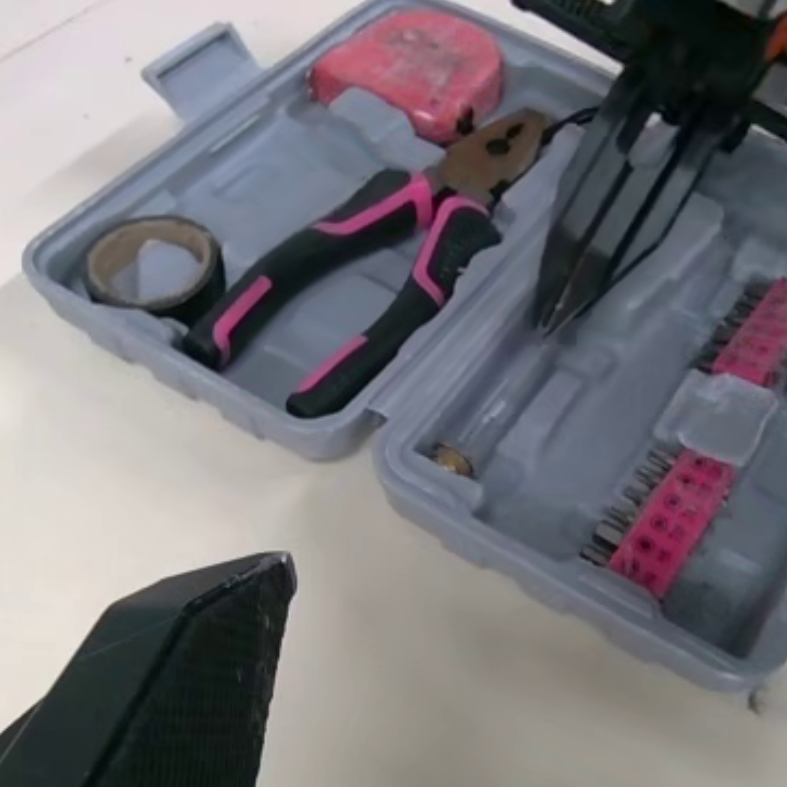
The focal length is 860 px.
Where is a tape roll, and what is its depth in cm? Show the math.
Pixel: (133, 269)
Edge pixels: (90, 248), (223, 280)
Size in the image = √((223 - 90)² + (280 - 248)²) = 137 px
Real size ≈ 4.3 cm
Distance from the camera = focal length · real size / size in the image = 860 · 4.3 / 137 = 27.0 cm
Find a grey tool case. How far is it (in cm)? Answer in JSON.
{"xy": [566, 410], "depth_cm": 25.2}
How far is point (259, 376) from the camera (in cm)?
25.0
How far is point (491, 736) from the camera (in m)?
0.207
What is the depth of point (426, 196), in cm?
28.1
